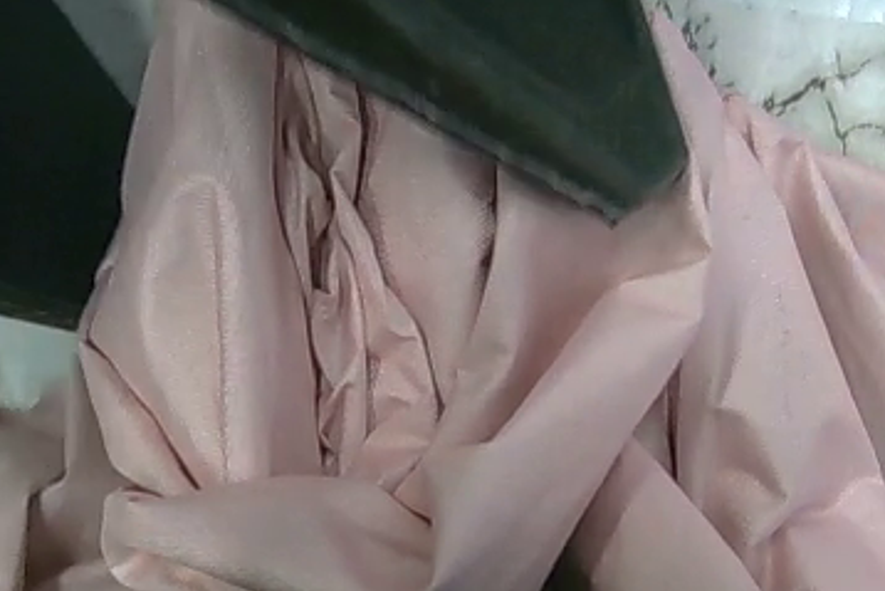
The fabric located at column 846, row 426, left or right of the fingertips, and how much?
0.059m to the right
